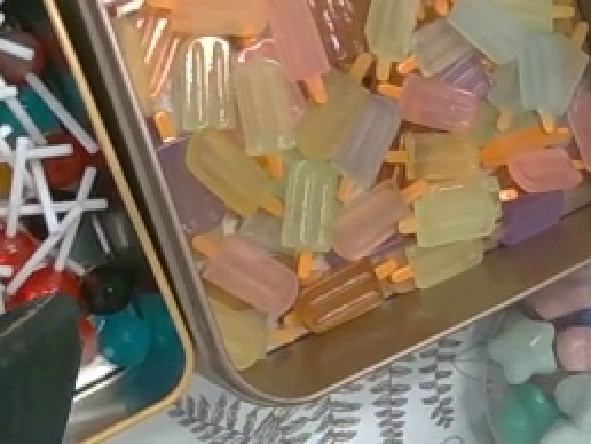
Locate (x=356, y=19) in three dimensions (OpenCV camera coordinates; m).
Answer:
(0.019, -0.062, 0.274)

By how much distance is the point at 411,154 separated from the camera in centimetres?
28.3

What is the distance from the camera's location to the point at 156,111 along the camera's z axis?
0.252 meters

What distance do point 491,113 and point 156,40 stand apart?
11.4cm

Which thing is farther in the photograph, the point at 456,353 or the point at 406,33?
the point at 456,353

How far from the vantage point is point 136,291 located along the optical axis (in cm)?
24.5

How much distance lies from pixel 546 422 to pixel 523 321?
3.3 cm

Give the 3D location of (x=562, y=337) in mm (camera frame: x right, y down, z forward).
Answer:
(87, 38, 289)

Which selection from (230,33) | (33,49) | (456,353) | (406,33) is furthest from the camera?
(456,353)

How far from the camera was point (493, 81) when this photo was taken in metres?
0.294

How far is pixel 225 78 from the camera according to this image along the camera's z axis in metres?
0.259

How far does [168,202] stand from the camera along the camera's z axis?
0.203 meters

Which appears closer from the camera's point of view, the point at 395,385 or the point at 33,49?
the point at 33,49

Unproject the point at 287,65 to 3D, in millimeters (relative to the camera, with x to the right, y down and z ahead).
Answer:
(-2, -46, 265)

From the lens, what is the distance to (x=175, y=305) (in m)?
0.213

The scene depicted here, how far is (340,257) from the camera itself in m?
0.276

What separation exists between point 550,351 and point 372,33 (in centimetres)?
11.7

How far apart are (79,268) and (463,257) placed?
12.3 centimetres

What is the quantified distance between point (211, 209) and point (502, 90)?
0.108m

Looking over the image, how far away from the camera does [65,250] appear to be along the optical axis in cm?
23.3

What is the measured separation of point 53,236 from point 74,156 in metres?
0.021

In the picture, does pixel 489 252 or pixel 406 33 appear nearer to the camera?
pixel 406 33

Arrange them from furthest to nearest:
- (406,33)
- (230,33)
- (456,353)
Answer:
(456,353) → (406,33) → (230,33)
